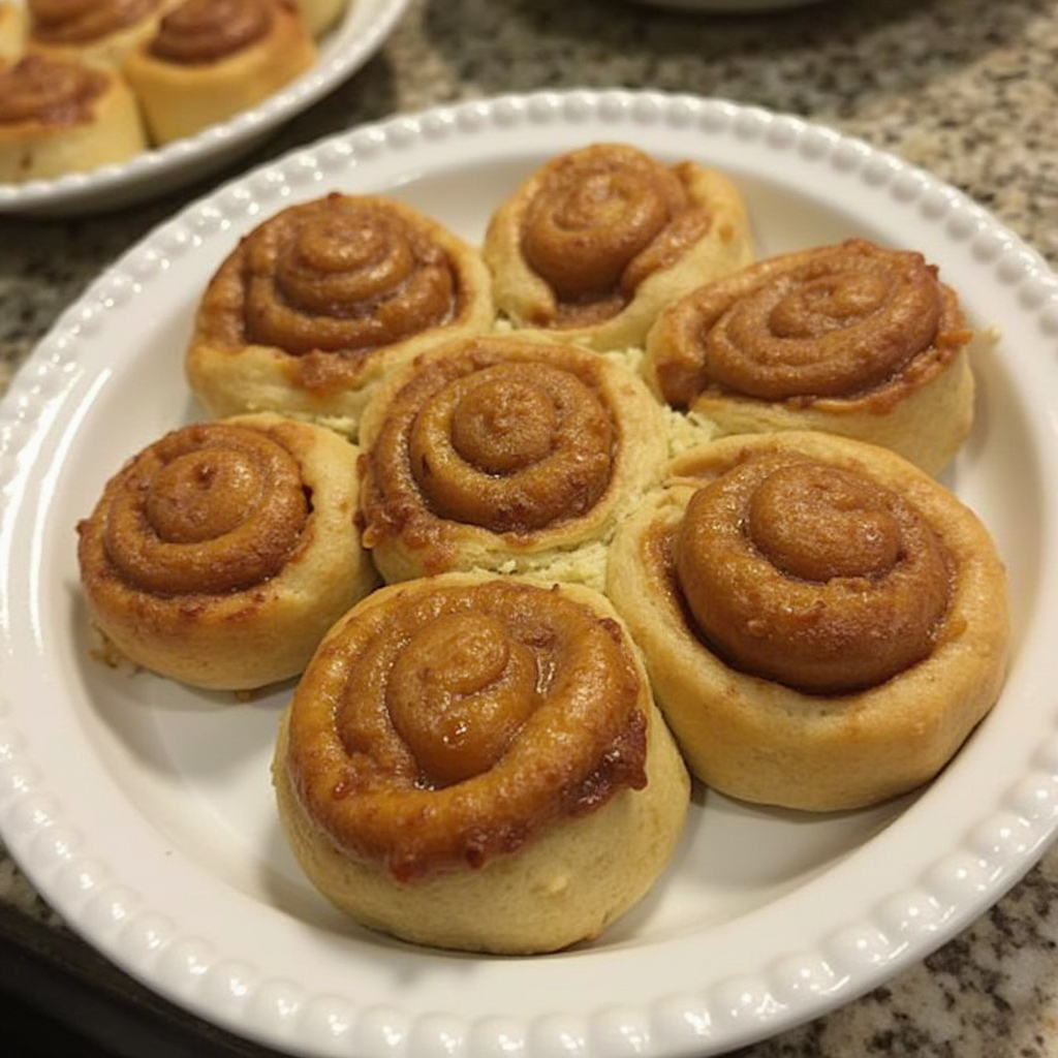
Operator: Can I get the width of the golden brown cinnamon roll at (479, 767)? Measure in meters.
Robot: 0.080 meters or so.
Operator: Estimate depth: the golden brown cinnamon roll at (479, 767). Measure in meters.
Robot: Around 0.339 meters.
